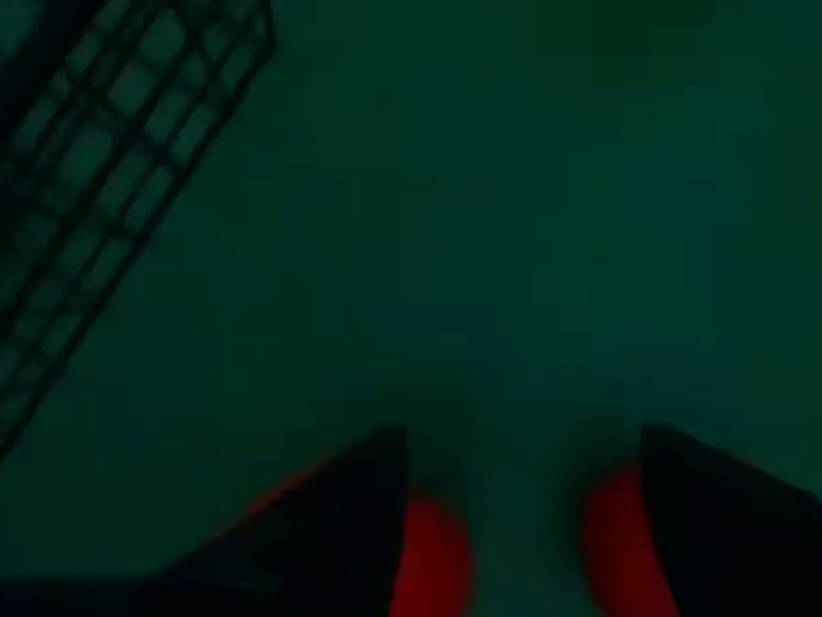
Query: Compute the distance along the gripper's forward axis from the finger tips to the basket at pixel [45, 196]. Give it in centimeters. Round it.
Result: Roughly 13 cm.
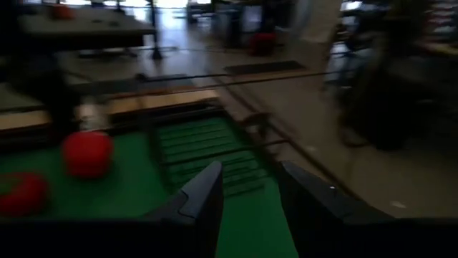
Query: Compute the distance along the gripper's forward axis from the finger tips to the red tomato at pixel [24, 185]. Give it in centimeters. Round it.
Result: Roughly 18 cm.
